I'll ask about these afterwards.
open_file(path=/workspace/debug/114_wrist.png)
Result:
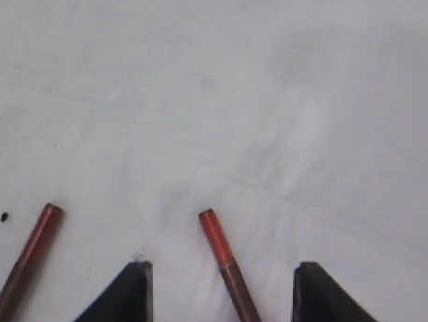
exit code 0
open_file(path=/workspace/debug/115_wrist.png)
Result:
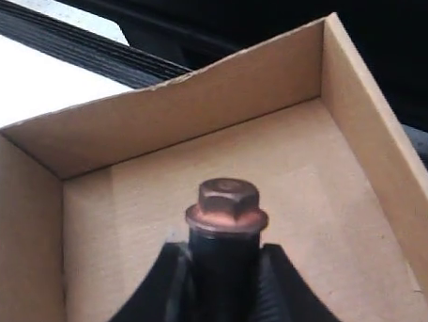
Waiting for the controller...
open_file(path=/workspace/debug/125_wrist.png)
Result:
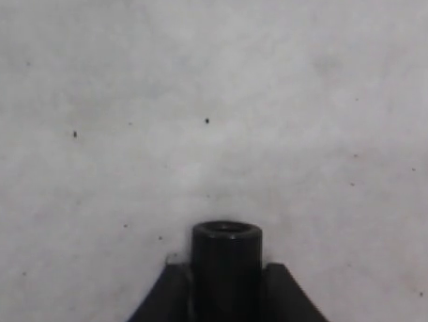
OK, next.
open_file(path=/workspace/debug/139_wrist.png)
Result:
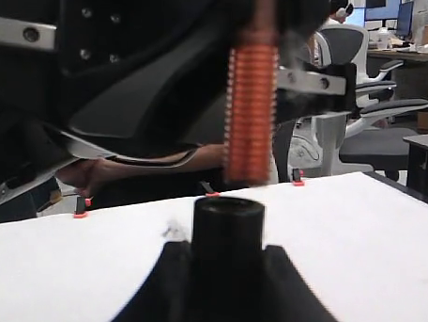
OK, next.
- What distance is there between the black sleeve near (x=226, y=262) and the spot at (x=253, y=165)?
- About 2.5 centimeters
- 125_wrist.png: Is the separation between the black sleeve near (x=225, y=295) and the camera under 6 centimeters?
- Nope
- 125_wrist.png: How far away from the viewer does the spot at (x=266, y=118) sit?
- About 12.1 centimeters
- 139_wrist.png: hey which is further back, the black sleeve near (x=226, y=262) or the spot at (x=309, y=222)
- The spot at (x=309, y=222)
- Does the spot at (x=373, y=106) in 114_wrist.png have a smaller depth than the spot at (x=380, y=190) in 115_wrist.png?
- Nope
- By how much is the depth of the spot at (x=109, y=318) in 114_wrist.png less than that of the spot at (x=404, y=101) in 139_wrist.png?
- 175.7 centimeters
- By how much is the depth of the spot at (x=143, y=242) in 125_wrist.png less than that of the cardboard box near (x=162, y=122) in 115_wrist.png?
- 8.3 centimeters
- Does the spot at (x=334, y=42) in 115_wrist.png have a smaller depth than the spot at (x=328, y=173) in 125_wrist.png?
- Nope
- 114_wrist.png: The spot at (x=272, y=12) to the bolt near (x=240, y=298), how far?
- About 15.6 centimeters
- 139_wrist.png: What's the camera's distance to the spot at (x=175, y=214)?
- About 64.5 centimeters
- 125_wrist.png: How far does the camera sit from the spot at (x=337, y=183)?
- About 12.5 centimeters
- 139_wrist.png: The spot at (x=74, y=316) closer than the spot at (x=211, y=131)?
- Nope
